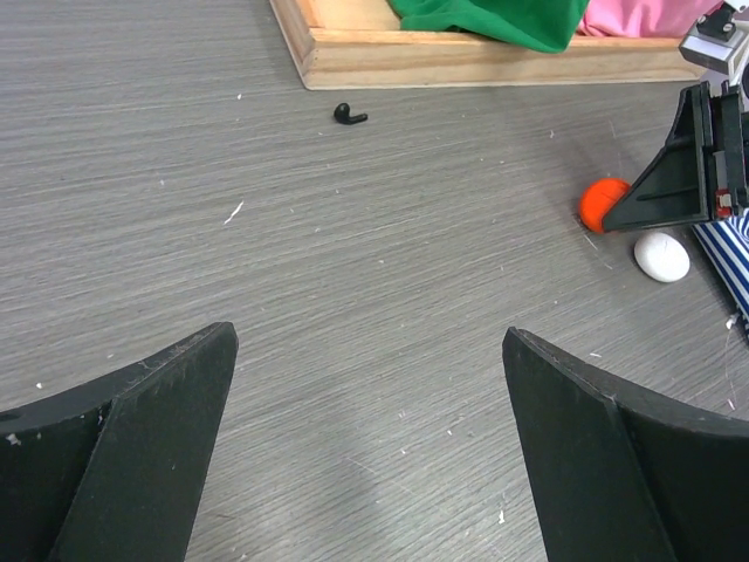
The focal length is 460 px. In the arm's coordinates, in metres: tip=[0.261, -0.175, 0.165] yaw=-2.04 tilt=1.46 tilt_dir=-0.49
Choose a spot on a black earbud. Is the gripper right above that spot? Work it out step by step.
Black earbud: at (342, 114)
Spot straight below the gripper: (306, 442)
Offset right in the image ≈ 0.003 m
Offset up in the image ≈ 0.273 m
Image right, in the arm's axes = (cos(yaw), sin(yaw)) = (cos(-2.04), sin(-2.04)) = (-0.452, -0.892)
Image up, in the arm's axes = (-sin(yaw), cos(yaw)) = (0.892, -0.452)
Move = offset right · image right + offset up · image up = 0.003 · (-0.452, -0.892) + 0.273 · (0.892, -0.452) = (0.242, -0.126) m
Target = tip + move = (0.261, -0.175) + (0.242, -0.126) = (0.503, -0.301) m
Distance to move = √(0.242² + (-0.126)²) = 0.273 m
Lined up (within 0.02 m)? 0.273 ≥ 0.02, so no
